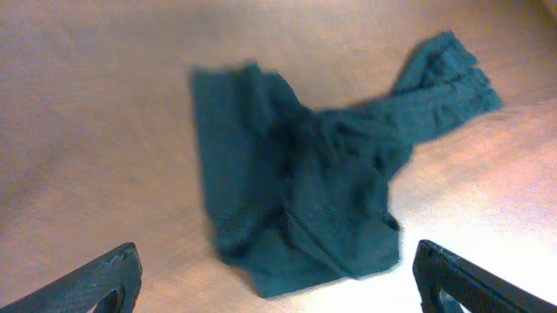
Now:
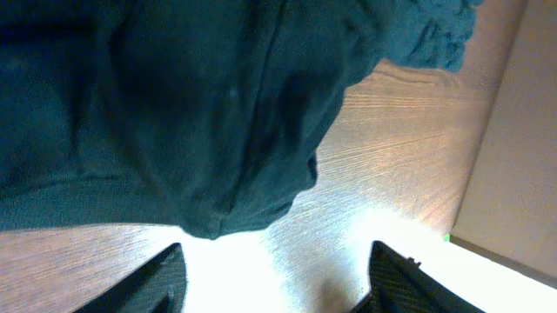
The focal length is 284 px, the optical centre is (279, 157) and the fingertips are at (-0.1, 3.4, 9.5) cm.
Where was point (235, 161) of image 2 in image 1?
[348, 233]
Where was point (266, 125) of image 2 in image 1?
[350, 214]
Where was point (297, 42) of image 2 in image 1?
[345, 177]
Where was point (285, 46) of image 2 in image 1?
[342, 181]
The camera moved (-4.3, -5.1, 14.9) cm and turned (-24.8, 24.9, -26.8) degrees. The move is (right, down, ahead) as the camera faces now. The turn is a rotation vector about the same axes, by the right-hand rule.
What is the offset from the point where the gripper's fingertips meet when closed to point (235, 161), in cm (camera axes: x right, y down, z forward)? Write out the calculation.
Same point in image 1: (348, 233)
Lens distortion: small
Corrected for the turn = (348, 233) rotated by (24.8, -24.9, 26.8) degrees = (213, 104)
Parallax in y = 104 - 161 = -57 px
Pixels from centre = 104 - 157 = -53 px
Depth = (focal length * move down - pixels from centre * move ahead) / parallax = (284 * (-5.1) - (-53) * 14.9) / (-57) = (-1448.4 - (-789.7)) / (-57) = -658.7 / (-57) = 11.6 cm
Right of the camera = (x - centre x) * depth / focal length = (235 - 279) * 11.6 / 284 = -1.8 cm
Down from the camera = (y - centre y) * depth / focal length = (161 - 157) * 11.6 / 284 = 0.2 cm
Offset = (right, down, depth) - fingertips = (-1.8, 0.2, 11.6) - (-0.1, 3.4, 9.5) = (-1.7, -3.2, 2.1) cm
Between the fingers? no
